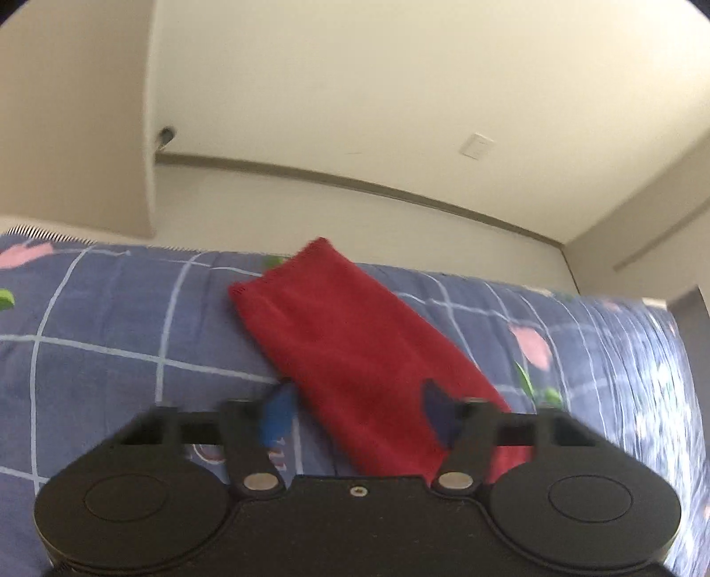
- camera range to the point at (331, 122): 79.5 cm
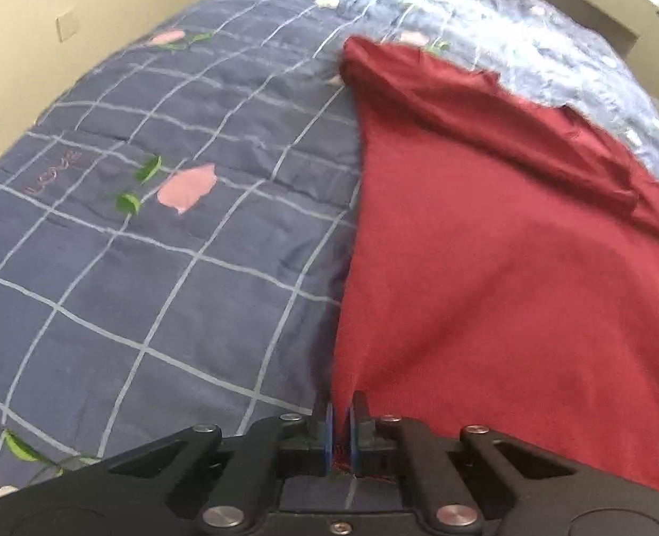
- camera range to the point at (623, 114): 57.7 cm
